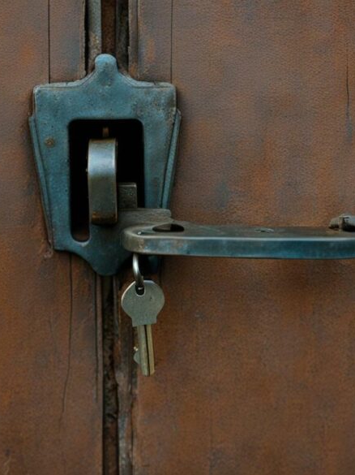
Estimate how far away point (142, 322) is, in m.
0.565
